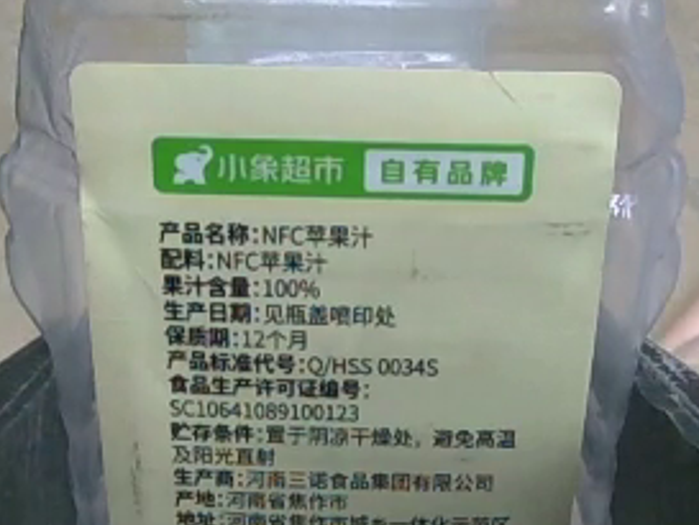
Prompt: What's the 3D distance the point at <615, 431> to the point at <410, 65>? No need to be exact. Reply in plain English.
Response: As the crow flies, the point at <615, 431> to the point at <410, 65> is 5cm.

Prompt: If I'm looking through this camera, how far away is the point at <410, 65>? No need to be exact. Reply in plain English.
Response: The point at <410, 65> sits 9cm from the camera.

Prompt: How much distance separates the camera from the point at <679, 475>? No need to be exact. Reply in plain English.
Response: The estimated depth of the point at <679, 475> from the camera is 10cm.

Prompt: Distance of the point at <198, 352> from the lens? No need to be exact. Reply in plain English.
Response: The camera sees the point at <198, 352> at a depth of 10cm.

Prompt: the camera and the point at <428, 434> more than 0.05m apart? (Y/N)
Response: Y

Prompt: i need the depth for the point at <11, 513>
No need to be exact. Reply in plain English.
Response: The depth of the point at <11, 513> is 10cm.

